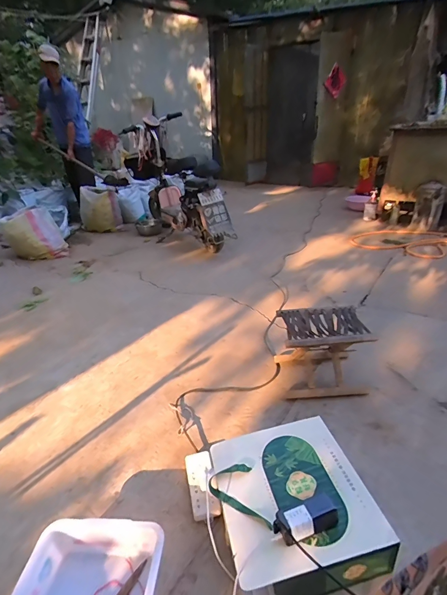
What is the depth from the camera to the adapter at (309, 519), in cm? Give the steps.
Edge pixels: (273, 532), (335, 506)
Real size across the view ≈ 15.0 cm
Size in pixels = √((335 - 273)² + (532 - 506)²) = 67 px
Focal length ≈ 330 px
Distance from the camera = focal length × real size / size in pixels = 330 × 15.0 / 67 = 73.9 cm
